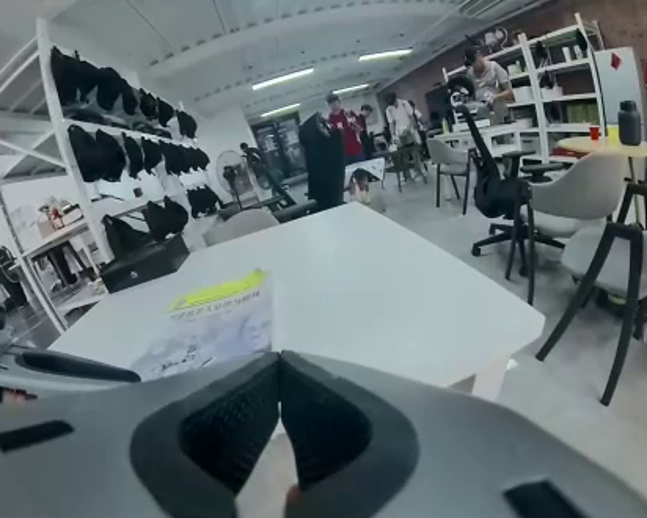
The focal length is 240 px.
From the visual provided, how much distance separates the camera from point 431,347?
7.98 inches

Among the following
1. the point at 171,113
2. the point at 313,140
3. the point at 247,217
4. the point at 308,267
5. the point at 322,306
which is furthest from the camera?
the point at 171,113

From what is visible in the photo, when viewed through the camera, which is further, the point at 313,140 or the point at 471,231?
the point at 471,231

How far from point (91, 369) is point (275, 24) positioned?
3.708m

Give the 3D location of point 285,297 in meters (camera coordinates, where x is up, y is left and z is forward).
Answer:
(-0.054, 0.053, 0.326)

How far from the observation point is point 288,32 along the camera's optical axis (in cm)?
225.5

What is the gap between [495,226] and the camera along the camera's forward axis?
67.07 inches

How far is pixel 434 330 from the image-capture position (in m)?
0.219

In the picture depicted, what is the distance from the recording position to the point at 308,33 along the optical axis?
2.590 m

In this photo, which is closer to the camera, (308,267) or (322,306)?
(322,306)

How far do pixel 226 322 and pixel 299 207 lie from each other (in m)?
0.773

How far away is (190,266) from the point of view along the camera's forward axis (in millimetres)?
558

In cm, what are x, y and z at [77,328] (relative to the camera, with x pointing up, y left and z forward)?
(-17.7, 54.0, 35.5)

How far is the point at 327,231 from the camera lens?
20.58 inches

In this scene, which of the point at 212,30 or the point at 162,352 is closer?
the point at 162,352

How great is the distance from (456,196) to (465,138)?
854 millimetres

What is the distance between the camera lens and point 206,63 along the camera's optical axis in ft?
7.991

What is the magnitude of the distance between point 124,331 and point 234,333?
249 mm

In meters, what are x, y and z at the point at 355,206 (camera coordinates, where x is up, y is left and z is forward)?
(0.144, -0.091, 0.646)

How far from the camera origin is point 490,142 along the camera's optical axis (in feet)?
6.112

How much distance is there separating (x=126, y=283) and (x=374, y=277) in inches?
24.85

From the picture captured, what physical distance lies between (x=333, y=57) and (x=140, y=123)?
13.378 ft

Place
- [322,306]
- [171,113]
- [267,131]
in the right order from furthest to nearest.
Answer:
[267,131] → [171,113] → [322,306]
